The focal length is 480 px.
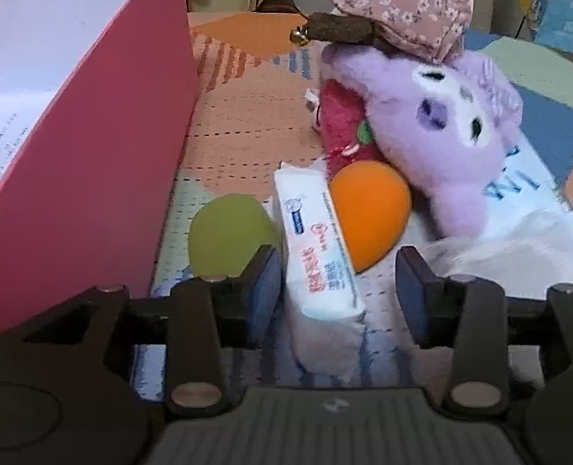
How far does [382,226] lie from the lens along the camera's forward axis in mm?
204

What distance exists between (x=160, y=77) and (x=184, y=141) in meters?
0.066

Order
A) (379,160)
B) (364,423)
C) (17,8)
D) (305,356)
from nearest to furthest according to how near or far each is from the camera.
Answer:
(364,423)
(305,356)
(379,160)
(17,8)

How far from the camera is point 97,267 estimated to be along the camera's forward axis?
153 millimetres

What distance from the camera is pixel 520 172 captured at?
8.73 inches

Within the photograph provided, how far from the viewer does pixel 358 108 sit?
22.0 centimetres

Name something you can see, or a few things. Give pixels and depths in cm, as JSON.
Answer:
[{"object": "red plush", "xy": [341, 126], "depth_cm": 22.8}, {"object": "small tissue pack", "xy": [319, 257], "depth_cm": 17.3}, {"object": "purple plush toy", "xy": [440, 142], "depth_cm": 19.5}, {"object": "pink box", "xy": [85, 148], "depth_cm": 14.4}, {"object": "orange ball", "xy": [370, 212], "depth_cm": 20.3}, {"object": "green ball", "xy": [229, 228], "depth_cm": 19.3}]

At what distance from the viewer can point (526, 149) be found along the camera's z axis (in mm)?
231

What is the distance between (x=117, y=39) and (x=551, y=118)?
28.7 cm

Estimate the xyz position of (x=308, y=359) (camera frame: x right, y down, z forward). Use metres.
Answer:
(0.007, 0.048, 0.174)

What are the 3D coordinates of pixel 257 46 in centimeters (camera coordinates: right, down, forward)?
(-2.7, -16.0, 39.0)

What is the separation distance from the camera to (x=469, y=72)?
0.218 m

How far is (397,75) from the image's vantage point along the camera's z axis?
201 mm

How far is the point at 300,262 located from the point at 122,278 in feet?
0.226

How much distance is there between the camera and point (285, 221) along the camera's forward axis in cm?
18.6

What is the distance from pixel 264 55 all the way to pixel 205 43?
0.060 m

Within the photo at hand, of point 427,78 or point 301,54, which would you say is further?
point 301,54

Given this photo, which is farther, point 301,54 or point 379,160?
point 301,54
